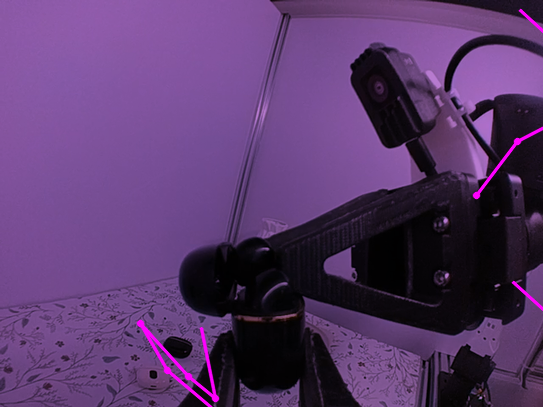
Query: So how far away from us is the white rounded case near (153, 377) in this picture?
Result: Around 37.2 cm.
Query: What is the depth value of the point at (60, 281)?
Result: Around 49.9 cm.
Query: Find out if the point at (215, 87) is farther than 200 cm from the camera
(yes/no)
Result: No.
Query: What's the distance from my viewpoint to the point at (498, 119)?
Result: Around 14.3 cm.
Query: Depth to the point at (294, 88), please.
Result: Around 89.1 cm.
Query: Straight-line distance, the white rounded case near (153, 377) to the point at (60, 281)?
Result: Around 31.5 cm.
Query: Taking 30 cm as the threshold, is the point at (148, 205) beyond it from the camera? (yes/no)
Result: Yes.
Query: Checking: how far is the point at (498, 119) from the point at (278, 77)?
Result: Around 87.0 cm.
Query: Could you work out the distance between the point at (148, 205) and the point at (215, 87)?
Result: Around 37.4 cm.
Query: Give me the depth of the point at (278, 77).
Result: Around 92.5 cm.
